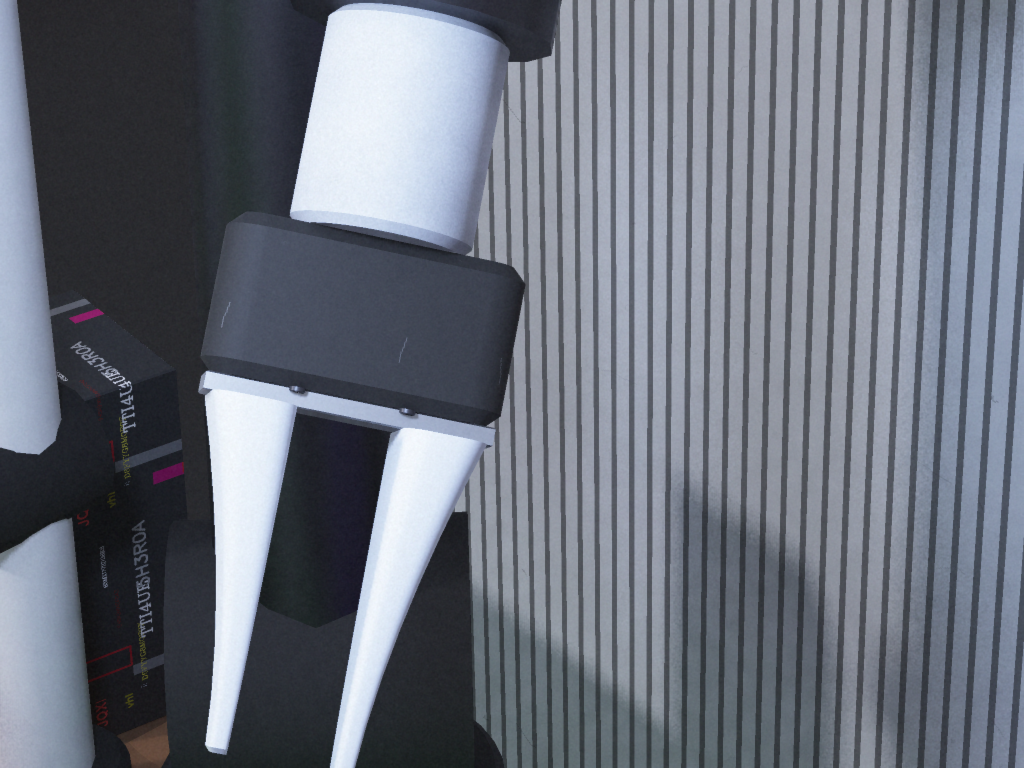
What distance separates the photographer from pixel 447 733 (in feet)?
4.22

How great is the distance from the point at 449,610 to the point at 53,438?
0.544 feet

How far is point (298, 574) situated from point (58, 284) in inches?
95.48

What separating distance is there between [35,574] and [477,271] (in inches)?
13.95

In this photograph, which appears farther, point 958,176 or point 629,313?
point 629,313

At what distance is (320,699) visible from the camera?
1.28 metres

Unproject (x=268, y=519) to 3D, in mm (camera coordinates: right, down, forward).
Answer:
(-72, 40, 996)

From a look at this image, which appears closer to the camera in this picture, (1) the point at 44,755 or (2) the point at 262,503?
(2) the point at 262,503

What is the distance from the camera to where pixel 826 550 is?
151.2 centimetres

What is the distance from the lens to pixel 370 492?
1264mm

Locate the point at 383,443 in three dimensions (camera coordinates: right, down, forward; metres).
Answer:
(-0.048, 0.022, 1.260)

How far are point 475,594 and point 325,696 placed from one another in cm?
51.3

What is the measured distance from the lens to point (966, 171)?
4.428ft

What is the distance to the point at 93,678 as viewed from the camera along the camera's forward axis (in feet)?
4.67

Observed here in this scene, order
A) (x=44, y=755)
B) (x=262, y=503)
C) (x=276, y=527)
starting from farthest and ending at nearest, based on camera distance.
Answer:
(x=44, y=755) → (x=276, y=527) → (x=262, y=503)

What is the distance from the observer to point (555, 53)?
1.56m

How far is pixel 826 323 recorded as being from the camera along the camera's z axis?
1.46m

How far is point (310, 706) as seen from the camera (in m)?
1.28

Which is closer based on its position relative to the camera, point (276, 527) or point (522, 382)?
point (276, 527)

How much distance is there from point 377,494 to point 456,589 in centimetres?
5.1

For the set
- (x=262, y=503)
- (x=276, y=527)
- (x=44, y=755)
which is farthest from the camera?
(x=44, y=755)

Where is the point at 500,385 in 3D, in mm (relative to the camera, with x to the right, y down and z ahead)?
(-4, 0, 1017)

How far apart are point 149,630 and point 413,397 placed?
0.45 m
